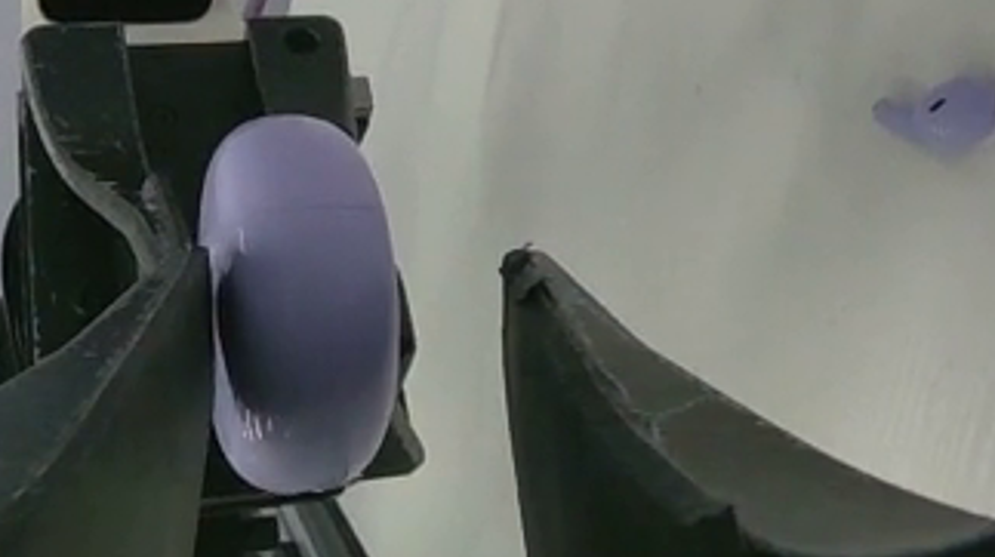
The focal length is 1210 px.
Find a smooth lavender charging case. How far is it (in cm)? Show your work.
Pixel: (294, 216)
Edges: (289, 119), (315, 491)
Span in pixels = √((315 − 289)² + (491 − 119)²) = 373 px
Physical span ≈ 4.6 cm
Distance = focal length × physical span ÷ span in pixels = 1210 × 4.6 ÷ 373 = 14.9 cm
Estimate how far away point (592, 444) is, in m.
0.09
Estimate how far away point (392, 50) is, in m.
0.59
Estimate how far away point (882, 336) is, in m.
0.28
